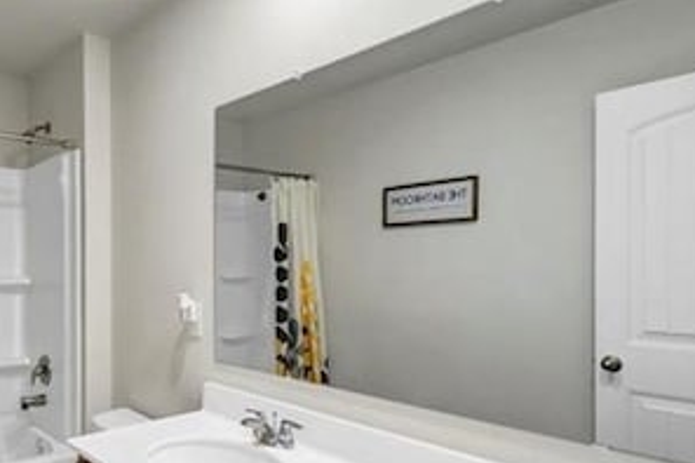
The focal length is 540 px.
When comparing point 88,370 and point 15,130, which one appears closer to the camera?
point 88,370

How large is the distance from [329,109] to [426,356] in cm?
75

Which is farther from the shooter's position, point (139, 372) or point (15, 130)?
point (15, 130)

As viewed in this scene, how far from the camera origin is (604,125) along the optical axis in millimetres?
1250

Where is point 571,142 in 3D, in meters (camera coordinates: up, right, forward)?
(0.17, 0.42, 1.29)

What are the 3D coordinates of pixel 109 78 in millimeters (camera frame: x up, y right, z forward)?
(728, -1146, 2430)

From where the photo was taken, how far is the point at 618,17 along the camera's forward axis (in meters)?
1.25

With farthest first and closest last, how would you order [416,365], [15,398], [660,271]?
[15,398] → [416,365] → [660,271]

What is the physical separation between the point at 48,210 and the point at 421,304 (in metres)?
1.97

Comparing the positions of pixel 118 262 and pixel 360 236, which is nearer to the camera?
pixel 360 236

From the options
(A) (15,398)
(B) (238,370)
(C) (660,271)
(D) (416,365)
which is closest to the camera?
(C) (660,271)

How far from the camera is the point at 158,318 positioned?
2.10 metres

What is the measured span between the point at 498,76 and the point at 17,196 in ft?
8.28

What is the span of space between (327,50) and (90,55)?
1388 millimetres

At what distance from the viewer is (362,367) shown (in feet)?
5.05

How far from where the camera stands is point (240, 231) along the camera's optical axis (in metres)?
1.83

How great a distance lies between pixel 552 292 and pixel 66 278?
6.55 ft

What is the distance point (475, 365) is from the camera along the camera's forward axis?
1360 mm

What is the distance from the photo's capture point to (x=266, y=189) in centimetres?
178

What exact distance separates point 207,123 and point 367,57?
0.69 m

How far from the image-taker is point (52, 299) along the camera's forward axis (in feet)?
7.88

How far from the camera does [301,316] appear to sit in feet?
5.55

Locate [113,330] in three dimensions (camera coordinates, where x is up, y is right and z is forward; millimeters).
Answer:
(-465, -1103, 2324)
